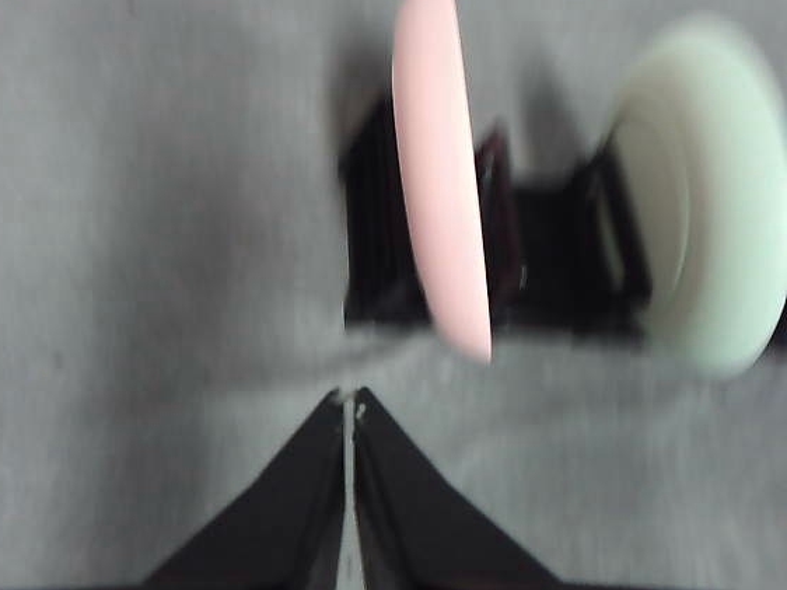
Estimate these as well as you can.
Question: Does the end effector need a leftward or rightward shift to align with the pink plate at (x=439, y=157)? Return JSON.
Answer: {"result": "right"}

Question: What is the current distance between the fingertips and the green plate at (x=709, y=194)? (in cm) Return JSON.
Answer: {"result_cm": 23.5}

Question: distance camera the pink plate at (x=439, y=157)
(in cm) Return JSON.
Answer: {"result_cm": 24.8}

